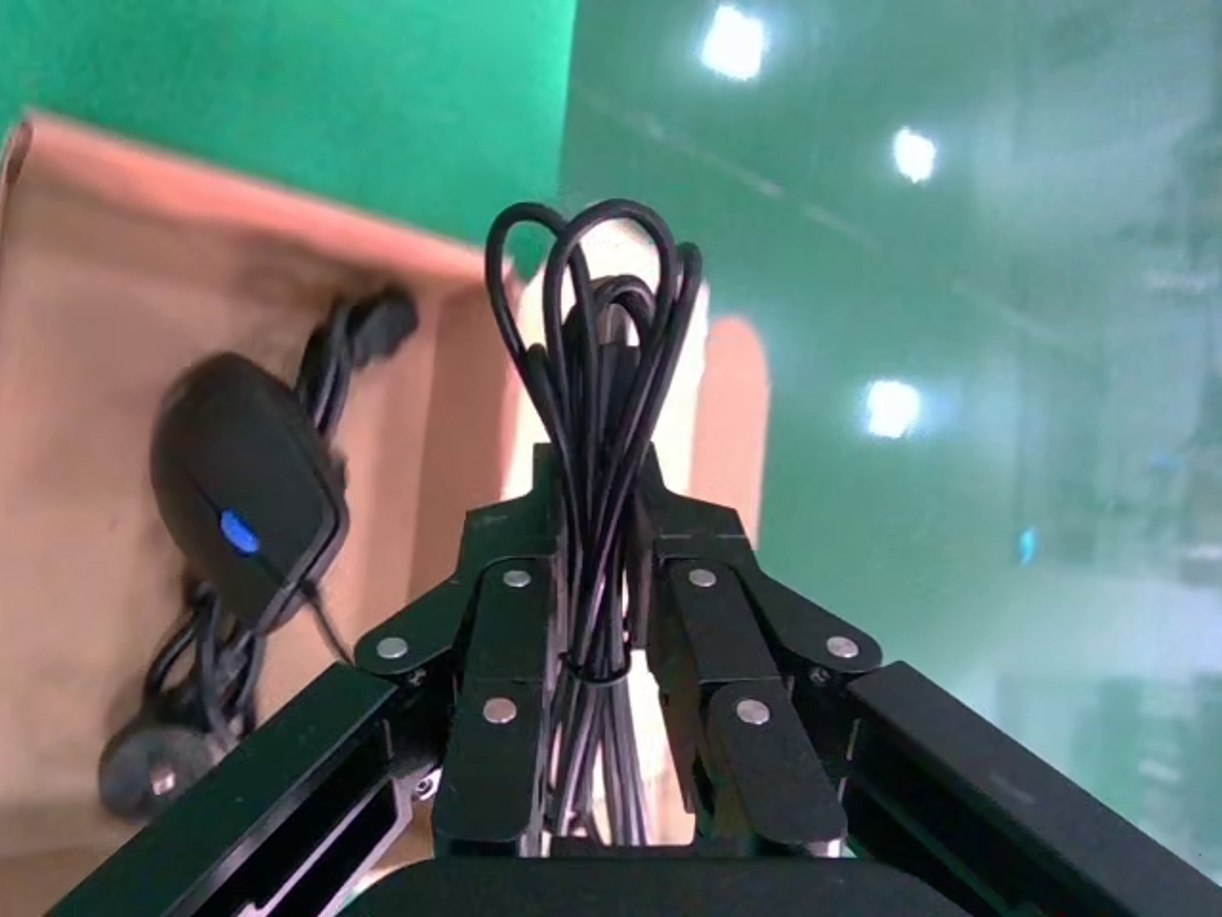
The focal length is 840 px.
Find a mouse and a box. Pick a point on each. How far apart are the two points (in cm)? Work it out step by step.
Mouse: at (247, 478), depth ~ 26.3 cm
Box: at (157, 262), depth ~ 28.9 cm
Gap in the image plane ~ 8.5 cm
Depth gap = 28.9 - 26.3 = 2.6 cm
Total distance = sqrt(gap in the image plane**2 + depth gap**2) = sqrt(8.5**2 + 2.6**2) = 8.9 cm
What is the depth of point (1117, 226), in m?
2.152
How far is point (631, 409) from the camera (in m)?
0.135
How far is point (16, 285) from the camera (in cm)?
26.3
